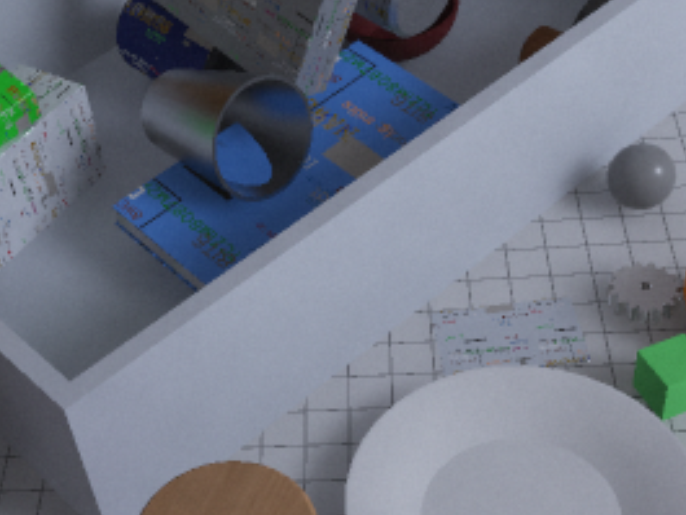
Measured from the camera, the plate at (526, 511) is 68.2 centimetres away.
Measured from the camera, pixel (477, 109) is 74.7 centimetres away.
Measured from the camera, the gear at (643, 293) is 78.2 centimetres away.
Measured from the camera, the box at (16, 179) is 83.6 centimetres away.
Measured from the camera, pixel (332, 265) is 70.9 centimetres away.
